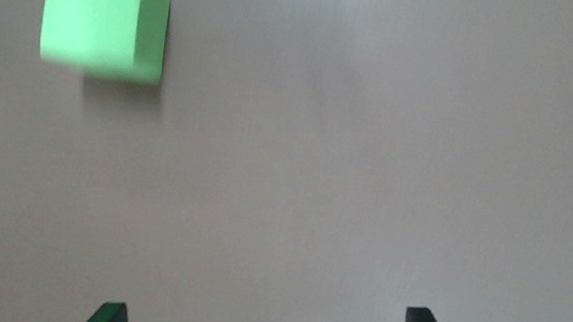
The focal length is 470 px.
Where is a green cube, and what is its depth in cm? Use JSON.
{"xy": [104, 16], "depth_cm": 28.3}
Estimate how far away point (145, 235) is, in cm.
34.6
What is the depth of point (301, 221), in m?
0.340
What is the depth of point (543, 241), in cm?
33.1
